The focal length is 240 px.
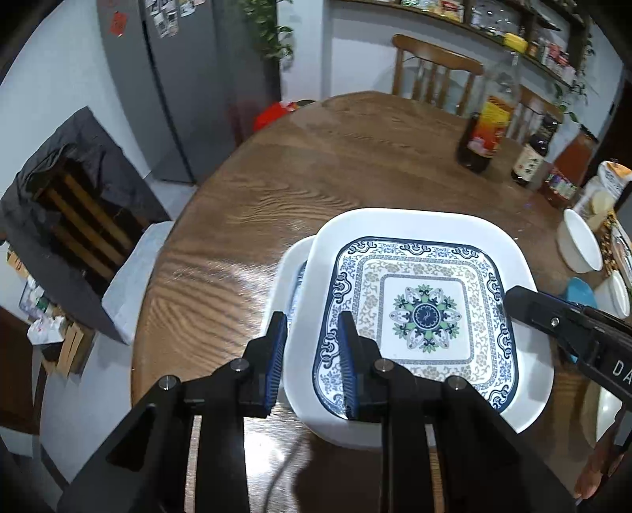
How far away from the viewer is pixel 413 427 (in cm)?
4.9

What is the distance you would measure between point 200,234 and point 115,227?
608 mm

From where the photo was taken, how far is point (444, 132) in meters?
0.382

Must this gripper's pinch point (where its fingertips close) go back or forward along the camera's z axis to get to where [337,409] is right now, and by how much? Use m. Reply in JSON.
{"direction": "back", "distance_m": 0.028}

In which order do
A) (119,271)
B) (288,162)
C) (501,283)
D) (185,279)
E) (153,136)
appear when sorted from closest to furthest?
(501,283), (185,279), (288,162), (119,271), (153,136)

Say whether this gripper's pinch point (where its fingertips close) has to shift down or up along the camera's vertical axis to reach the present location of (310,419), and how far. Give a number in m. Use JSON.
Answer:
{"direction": "down", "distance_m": 0.041}

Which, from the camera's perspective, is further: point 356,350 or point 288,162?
point 288,162

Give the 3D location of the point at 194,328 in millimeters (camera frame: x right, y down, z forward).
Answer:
(-107, 62, 187)

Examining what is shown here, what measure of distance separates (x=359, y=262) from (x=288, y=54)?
1.299m

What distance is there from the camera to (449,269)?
14.4 centimetres

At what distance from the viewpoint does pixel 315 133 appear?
347 millimetres

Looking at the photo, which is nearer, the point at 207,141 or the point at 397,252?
the point at 397,252

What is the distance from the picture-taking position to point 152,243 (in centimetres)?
63.9

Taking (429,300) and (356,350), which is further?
(429,300)

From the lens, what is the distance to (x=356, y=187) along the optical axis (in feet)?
0.921

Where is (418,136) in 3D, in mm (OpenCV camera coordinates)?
(179, -215, 361)

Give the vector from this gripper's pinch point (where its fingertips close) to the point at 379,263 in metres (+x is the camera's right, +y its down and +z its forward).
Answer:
(0.040, -0.032, 0.020)

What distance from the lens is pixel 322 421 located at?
97 mm

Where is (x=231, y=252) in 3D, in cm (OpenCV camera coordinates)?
(-8.5, -0.6, 22.9)

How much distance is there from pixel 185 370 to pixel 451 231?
238mm

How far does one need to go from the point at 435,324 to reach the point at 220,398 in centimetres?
11.7

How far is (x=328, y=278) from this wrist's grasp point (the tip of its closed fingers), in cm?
2.8

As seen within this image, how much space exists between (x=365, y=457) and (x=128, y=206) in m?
0.829

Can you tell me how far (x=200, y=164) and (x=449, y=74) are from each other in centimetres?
138.9

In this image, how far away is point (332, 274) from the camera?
14.8 cm

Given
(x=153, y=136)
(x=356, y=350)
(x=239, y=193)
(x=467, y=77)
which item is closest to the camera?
(x=356, y=350)

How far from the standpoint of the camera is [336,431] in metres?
0.096
